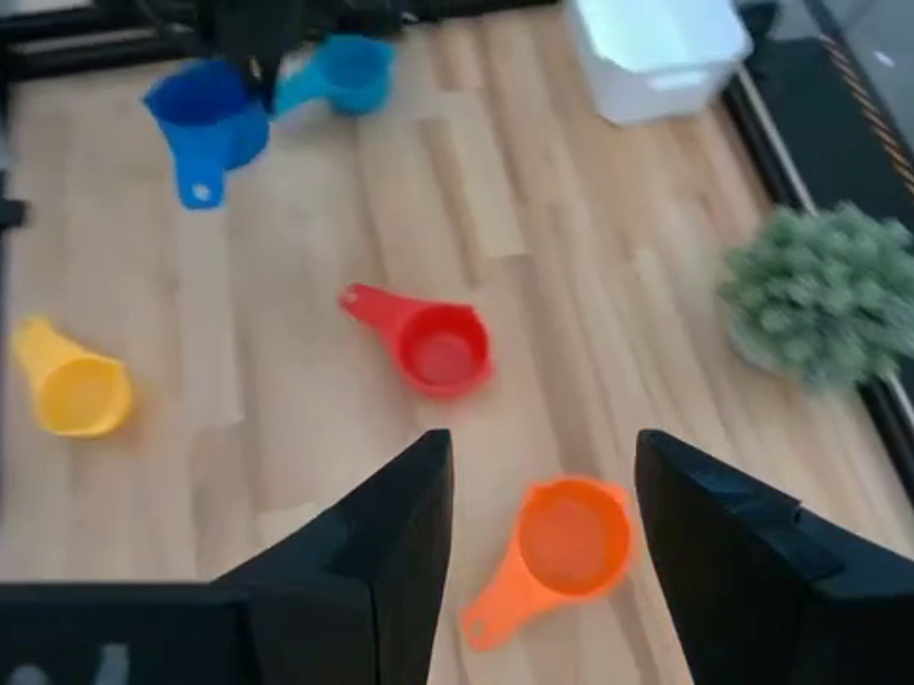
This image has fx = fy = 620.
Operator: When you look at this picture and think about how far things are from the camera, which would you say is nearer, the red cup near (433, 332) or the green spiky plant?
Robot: the green spiky plant
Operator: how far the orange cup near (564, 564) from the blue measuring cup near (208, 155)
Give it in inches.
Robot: 15.3 inches
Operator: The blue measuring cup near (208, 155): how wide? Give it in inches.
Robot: 2.9 inches
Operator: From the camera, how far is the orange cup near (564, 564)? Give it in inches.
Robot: 18.4 inches
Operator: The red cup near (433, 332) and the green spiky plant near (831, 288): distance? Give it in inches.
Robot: 12.1 inches
